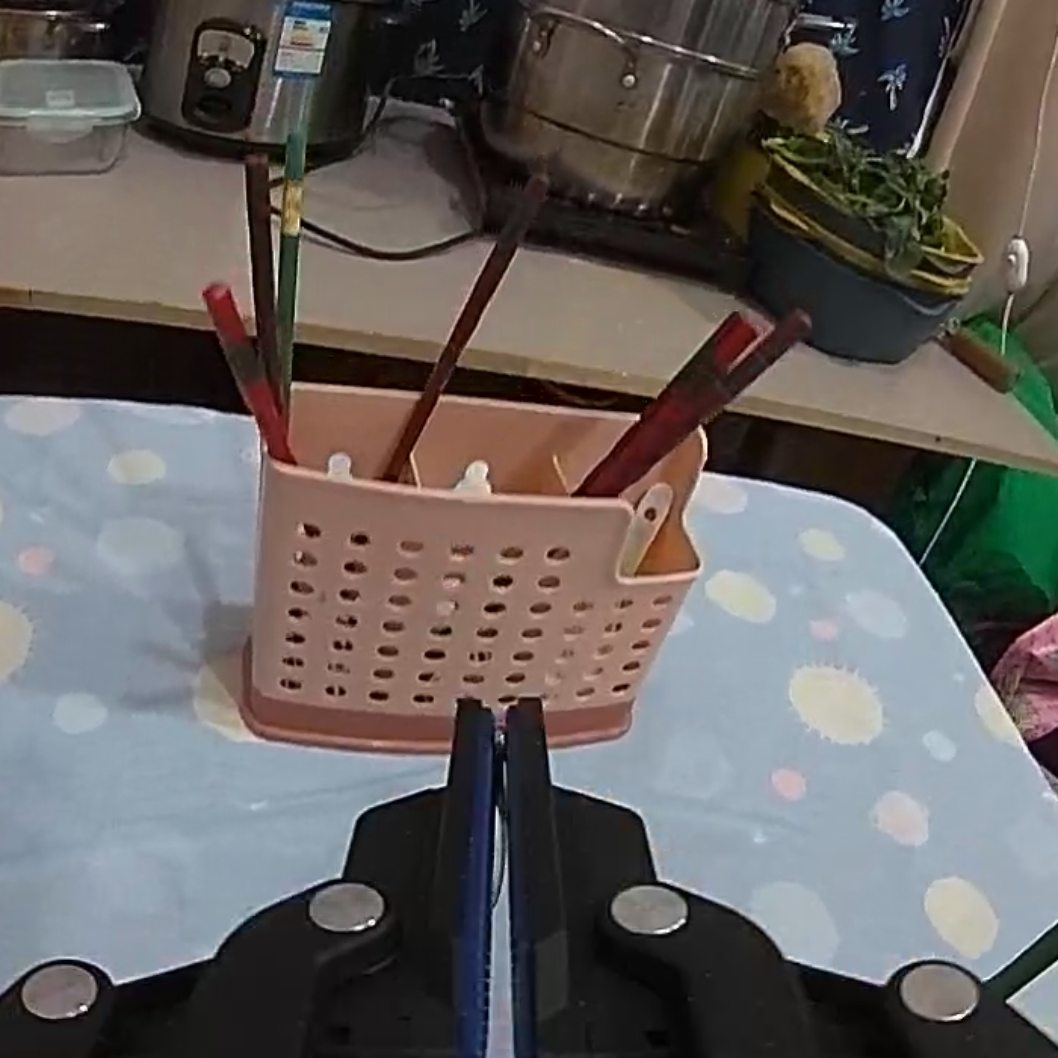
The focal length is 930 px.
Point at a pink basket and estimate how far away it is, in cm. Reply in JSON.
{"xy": [401, 602], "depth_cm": 35.7}
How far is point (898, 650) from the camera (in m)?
0.548
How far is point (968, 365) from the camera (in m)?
0.963
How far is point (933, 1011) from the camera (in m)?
0.061
